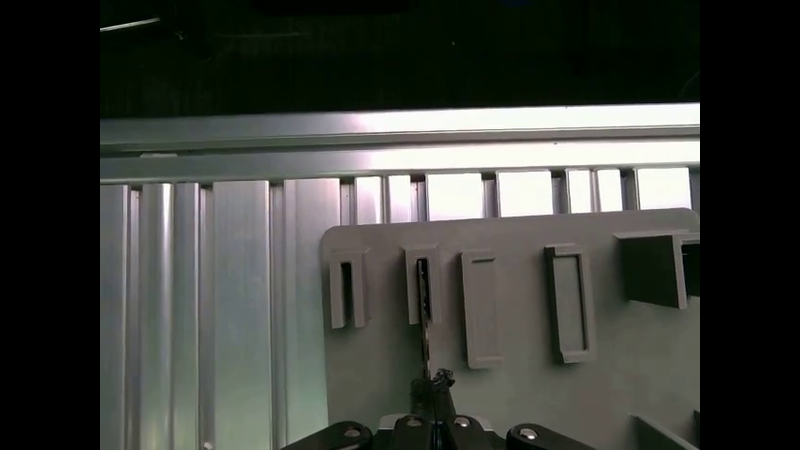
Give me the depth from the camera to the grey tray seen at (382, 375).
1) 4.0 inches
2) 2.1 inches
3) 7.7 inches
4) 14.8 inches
3)
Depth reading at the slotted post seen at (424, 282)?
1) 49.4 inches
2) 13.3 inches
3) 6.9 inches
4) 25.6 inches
3)
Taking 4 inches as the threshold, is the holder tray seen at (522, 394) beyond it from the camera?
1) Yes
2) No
1)
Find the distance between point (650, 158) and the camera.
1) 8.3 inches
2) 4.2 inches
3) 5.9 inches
1)
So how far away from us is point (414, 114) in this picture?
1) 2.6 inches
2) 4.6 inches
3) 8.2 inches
3)
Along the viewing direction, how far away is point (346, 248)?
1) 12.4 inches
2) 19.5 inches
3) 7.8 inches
3)
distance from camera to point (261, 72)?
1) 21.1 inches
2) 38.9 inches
2)
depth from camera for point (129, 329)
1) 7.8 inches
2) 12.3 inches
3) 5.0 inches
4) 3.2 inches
1)
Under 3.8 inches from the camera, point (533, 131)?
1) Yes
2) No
2)
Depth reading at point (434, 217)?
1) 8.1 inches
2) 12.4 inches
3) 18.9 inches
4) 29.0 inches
1)
